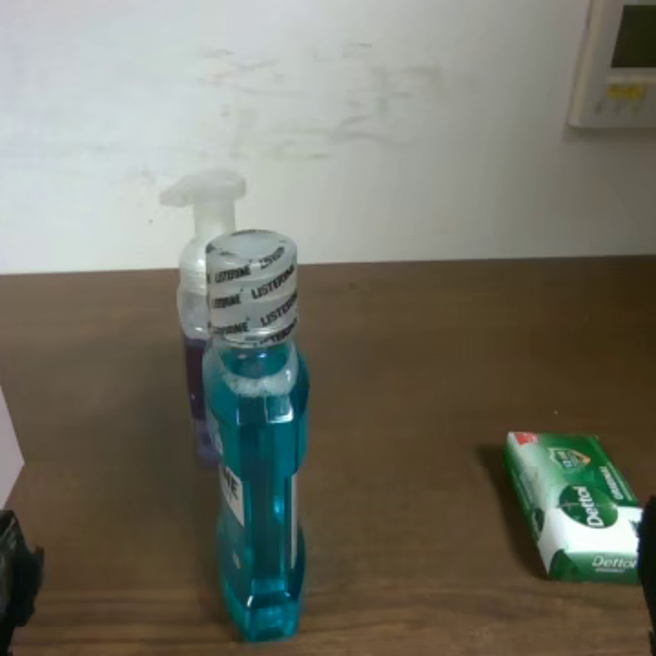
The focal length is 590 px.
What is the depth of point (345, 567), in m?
0.29
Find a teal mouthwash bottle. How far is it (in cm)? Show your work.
Position in the image: (254, 365)
Edge pixels: (212, 436), (305, 436)
Size in pixels = 305 − 212 = 93 px
Physical size ≈ 3.4 cm
Depth = focal length × physical size ÷ size in pixels = 590 × 3.4 ÷ 93 = 21.6 cm
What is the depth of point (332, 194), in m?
0.61
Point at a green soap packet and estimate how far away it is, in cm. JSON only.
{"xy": [582, 509], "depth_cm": 28.9}
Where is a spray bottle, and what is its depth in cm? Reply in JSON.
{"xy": [210, 190], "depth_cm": 58.4}
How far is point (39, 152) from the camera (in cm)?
56.0
